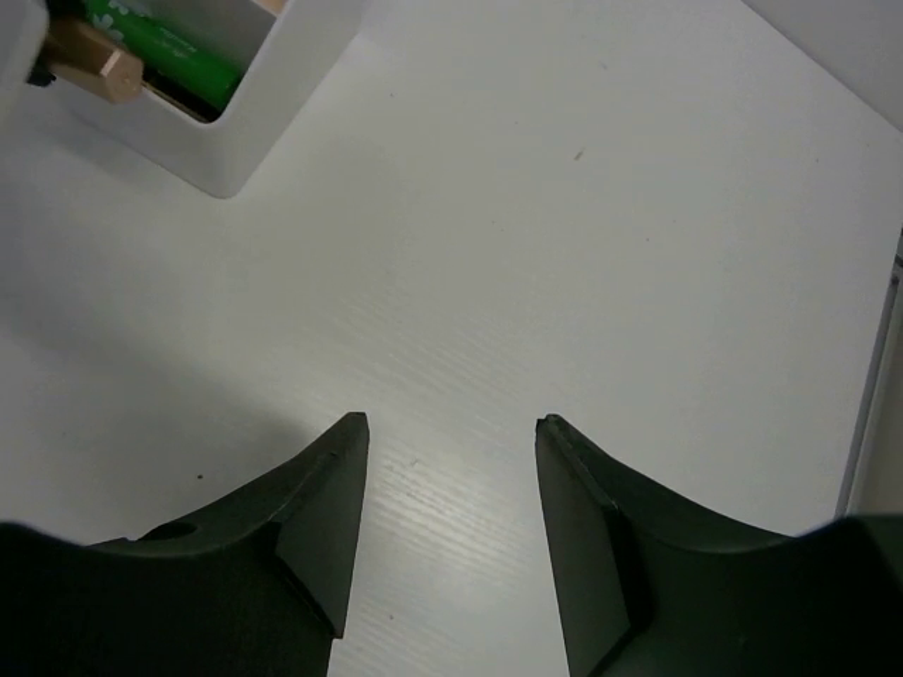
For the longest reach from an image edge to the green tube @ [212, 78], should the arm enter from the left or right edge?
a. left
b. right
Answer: b. right
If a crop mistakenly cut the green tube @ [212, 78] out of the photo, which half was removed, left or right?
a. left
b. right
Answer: a. left
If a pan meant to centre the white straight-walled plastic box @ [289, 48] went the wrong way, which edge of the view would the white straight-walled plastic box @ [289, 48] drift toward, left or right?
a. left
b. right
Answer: a. left
